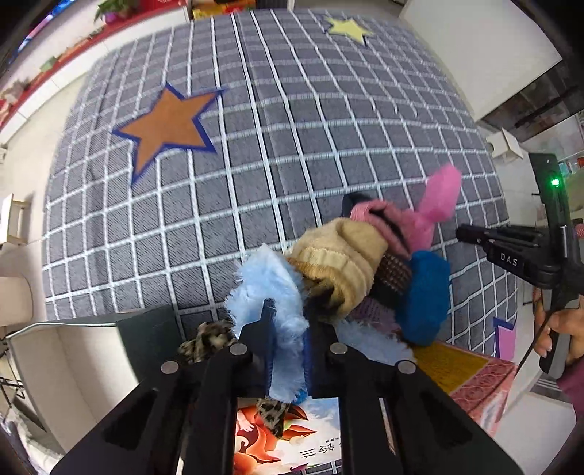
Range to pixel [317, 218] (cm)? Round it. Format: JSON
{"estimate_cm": 21}

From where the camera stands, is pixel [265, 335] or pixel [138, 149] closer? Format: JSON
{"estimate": "pixel [265, 335]"}

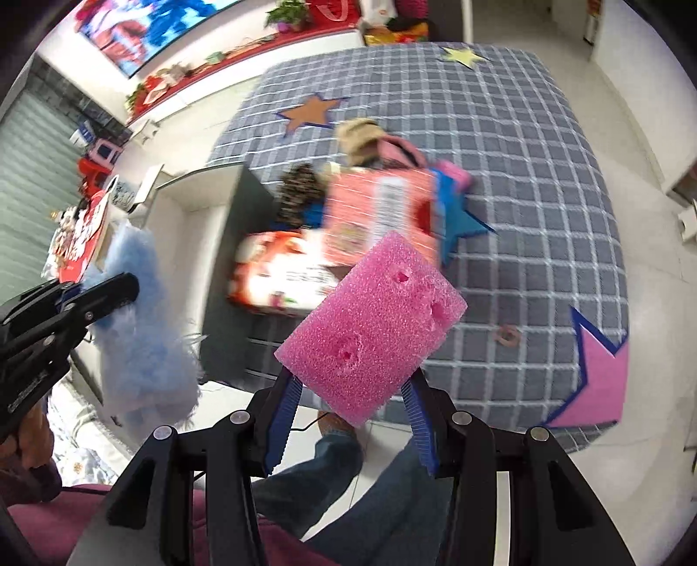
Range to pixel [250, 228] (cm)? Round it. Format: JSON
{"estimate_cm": 33}

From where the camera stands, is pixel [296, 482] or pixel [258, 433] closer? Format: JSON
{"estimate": "pixel [258, 433]"}

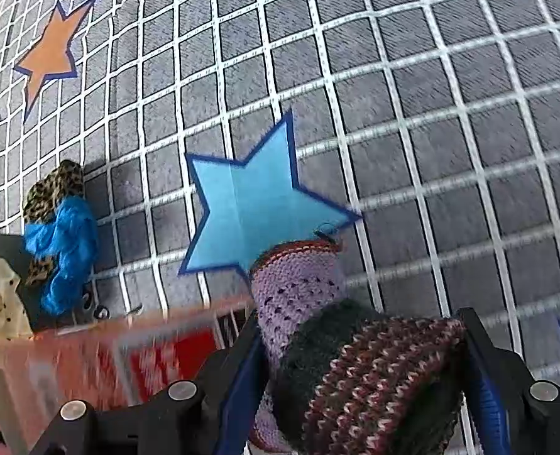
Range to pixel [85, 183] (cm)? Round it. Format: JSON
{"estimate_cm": 33}

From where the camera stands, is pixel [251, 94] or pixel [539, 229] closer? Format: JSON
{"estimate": "pixel [539, 229]"}

